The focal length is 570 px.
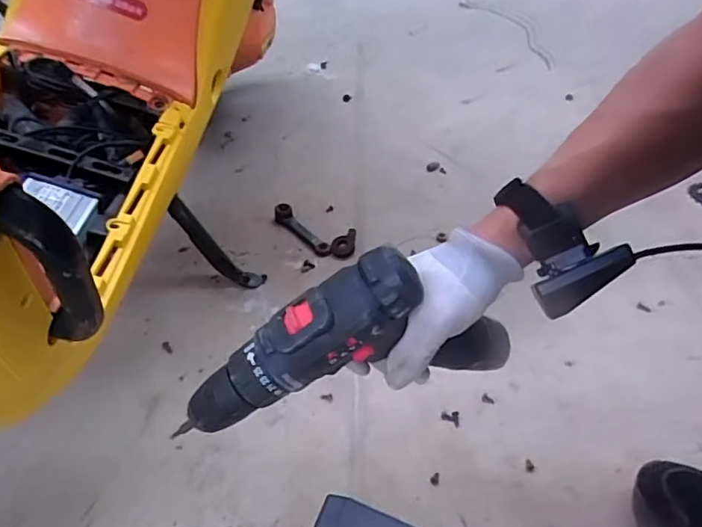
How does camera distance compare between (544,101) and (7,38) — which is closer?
(7,38)

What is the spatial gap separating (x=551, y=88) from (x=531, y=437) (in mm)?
967

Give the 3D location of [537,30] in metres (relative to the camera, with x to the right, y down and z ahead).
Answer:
(0.508, -0.638, 1.634)

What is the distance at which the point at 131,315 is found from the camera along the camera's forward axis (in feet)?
2.327

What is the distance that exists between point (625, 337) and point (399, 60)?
0.958 m

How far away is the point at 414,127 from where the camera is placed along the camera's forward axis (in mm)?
1150

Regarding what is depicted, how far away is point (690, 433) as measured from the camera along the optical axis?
0.610 metres

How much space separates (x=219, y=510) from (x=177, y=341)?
0.229 meters

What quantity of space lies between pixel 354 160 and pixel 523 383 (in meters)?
0.542

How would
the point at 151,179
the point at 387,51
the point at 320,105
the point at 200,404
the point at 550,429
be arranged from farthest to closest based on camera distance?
the point at 387,51 → the point at 320,105 → the point at 550,429 → the point at 151,179 → the point at 200,404

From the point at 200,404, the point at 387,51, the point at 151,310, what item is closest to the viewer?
the point at 200,404

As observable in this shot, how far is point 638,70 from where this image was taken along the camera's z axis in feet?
1.295

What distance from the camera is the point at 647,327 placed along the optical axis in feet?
2.409

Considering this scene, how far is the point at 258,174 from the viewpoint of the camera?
0.999m

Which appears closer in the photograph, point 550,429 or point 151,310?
point 550,429

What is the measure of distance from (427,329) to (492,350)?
85mm

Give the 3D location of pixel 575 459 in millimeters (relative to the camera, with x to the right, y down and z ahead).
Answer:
(226, 199, 584)

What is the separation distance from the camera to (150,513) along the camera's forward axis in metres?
0.518

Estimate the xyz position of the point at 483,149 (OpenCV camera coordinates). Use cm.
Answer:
(25.3, -21.8, 112.9)

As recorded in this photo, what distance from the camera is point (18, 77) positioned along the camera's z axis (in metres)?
0.619

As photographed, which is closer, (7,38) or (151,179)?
(151,179)

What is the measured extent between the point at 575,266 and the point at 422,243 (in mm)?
445

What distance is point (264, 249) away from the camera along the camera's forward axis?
83.8cm
